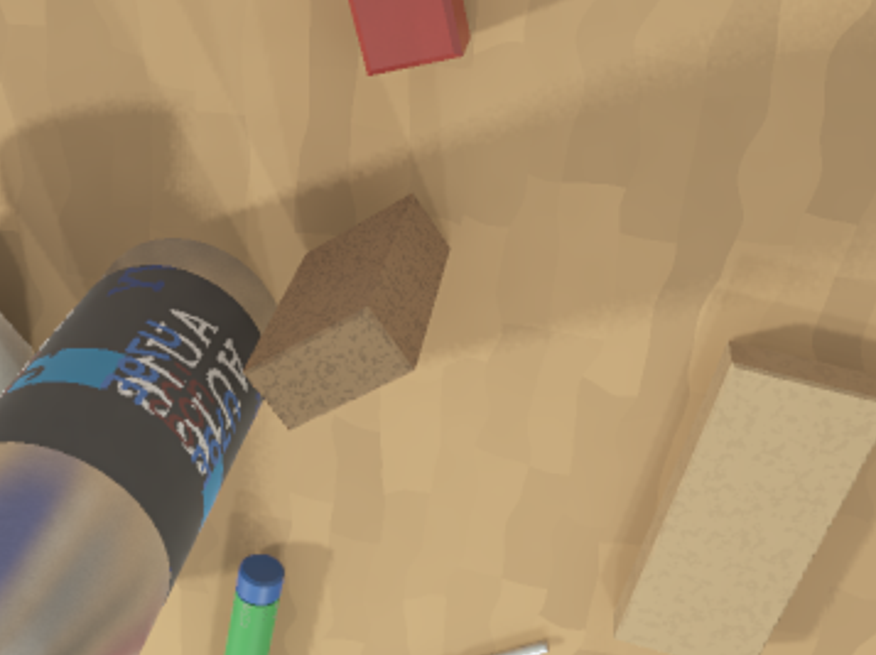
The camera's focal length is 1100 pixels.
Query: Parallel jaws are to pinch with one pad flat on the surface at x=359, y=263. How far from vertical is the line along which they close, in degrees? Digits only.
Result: 90
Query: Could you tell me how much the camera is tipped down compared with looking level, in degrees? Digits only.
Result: 59
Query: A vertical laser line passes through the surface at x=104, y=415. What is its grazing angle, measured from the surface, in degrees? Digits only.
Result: 0
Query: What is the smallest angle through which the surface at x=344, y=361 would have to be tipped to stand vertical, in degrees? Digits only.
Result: 90
